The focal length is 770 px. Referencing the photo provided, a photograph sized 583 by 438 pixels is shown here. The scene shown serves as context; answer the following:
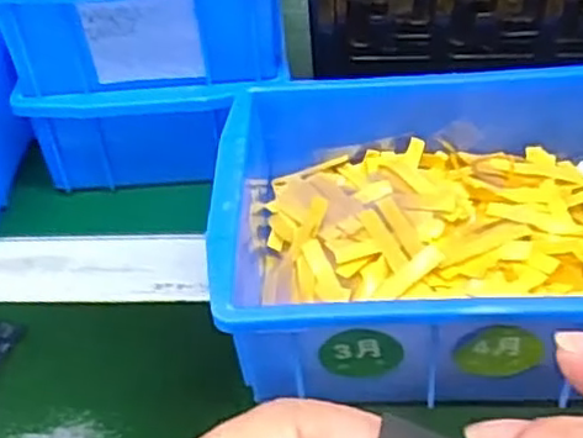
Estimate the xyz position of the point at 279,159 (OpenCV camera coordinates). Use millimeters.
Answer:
(-6, -28, 365)

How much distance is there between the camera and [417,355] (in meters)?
0.274

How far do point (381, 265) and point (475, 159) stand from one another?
0.255 feet

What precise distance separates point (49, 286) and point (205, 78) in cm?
11.8

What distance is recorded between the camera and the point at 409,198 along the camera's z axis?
333mm

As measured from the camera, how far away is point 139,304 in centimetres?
34.0

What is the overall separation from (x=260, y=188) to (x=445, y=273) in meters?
0.098

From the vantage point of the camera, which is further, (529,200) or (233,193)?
(529,200)

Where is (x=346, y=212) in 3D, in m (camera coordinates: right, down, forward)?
(0.024, -0.003, 0.337)

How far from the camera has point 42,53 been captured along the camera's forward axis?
33.8cm

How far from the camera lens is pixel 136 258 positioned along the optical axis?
36.4 cm

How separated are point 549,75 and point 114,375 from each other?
8.89 inches

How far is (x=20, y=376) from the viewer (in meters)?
0.314

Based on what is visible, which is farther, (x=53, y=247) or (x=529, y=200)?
(x=53, y=247)

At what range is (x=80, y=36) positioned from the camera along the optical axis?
1.096ft

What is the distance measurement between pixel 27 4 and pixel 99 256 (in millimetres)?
121

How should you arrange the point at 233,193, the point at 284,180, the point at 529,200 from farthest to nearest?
the point at 284,180 → the point at 529,200 → the point at 233,193

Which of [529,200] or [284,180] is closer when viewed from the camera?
[529,200]

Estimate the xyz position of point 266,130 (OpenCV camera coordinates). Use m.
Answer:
(-0.012, -0.041, 0.355)

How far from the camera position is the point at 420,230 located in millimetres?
321

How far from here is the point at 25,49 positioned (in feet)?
1.102

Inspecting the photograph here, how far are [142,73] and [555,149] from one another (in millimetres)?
193

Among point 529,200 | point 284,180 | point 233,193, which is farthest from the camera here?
point 284,180
